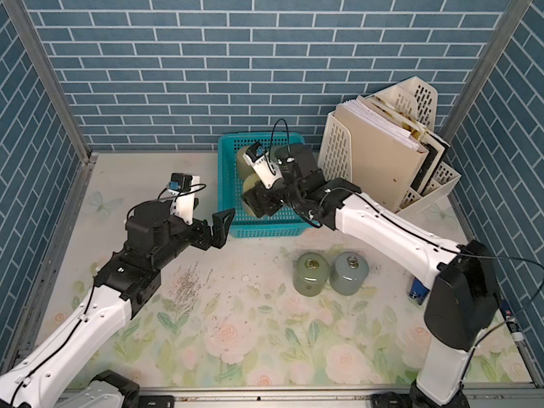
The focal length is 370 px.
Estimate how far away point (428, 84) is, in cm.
104.5
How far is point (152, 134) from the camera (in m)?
1.226
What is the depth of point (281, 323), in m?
0.879
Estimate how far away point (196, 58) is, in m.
1.013
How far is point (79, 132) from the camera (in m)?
1.198
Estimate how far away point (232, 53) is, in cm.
99.8
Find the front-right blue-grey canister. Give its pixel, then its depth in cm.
(350, 268), 87.5 cm
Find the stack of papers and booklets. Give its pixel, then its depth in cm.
(384, 118), 88.6 cm
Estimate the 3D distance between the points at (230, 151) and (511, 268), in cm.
81.5
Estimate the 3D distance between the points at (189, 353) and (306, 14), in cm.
85.7
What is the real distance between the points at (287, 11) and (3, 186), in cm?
79.6
